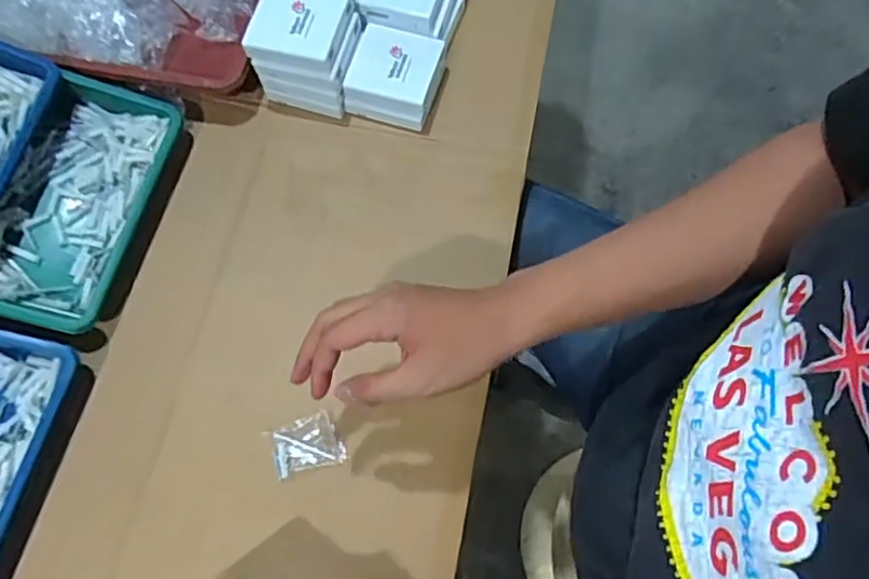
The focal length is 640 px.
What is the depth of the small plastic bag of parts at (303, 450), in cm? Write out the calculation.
Endpoints: (274, 466), (345, 443)
Real size ≈ 6.5 cm
Size in pixels = √((345 - 274)² + (466 - 443)²) = 75 px
Depth = focal length × real size / size in pixels = 640 × 6.5 / 75 = 55.5 cm
